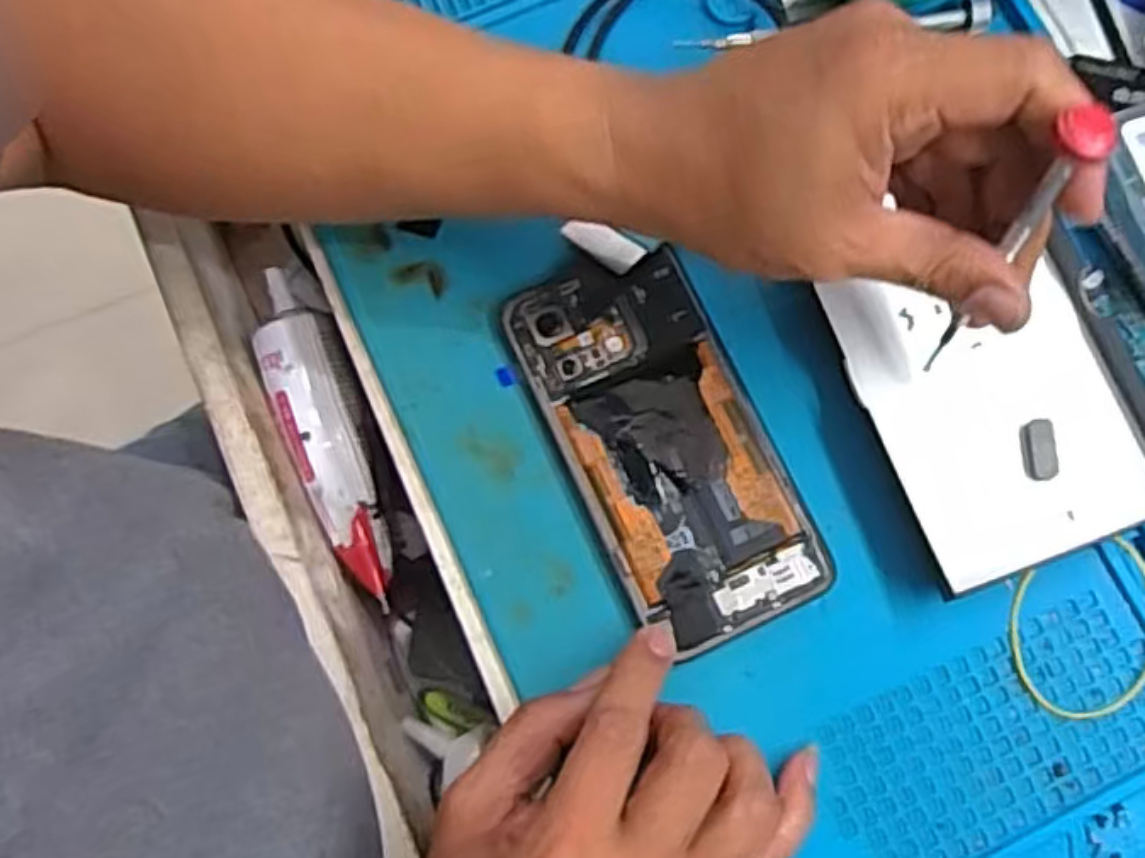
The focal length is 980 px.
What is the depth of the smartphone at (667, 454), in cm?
38.8
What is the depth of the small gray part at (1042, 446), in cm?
37.6
